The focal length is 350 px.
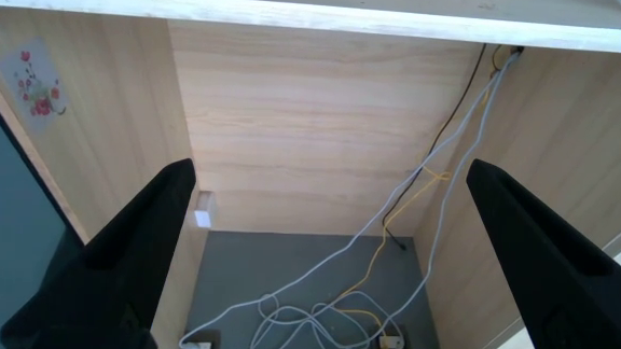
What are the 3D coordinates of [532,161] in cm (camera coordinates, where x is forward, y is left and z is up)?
(72.5, -43.1, 2.5)

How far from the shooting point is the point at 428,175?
106.6 centimetres

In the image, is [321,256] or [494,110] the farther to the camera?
[321,256]

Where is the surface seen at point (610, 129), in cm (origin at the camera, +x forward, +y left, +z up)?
(57.0, -45.4, 6.8)

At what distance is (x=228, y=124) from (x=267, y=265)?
473 millimetres

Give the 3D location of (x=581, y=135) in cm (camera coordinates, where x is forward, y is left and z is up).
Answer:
(61.8, -44.6, 6.4)

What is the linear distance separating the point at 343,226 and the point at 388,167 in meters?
0.282

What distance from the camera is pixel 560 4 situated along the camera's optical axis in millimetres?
318

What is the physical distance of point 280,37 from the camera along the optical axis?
783 millimetres

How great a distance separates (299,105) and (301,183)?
267 millimetres

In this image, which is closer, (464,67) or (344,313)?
(464,67)

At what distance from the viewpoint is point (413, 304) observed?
3.626 feet

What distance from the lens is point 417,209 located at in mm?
1167

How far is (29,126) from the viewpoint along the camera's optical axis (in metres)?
0.384

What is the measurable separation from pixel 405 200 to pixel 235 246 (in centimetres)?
55.7

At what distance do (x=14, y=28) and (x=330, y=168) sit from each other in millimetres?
772

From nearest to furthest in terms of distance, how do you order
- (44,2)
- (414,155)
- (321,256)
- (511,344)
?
(44,2) → (511,344) → (414,155) → (321,256)

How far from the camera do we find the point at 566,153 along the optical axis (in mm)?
646

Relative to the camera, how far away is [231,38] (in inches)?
30.60

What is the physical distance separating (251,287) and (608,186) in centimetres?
88.5

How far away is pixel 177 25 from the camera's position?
75.9cm

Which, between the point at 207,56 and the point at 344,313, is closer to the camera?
the point at 207,56

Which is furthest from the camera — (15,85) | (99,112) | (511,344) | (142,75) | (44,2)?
(511,344)
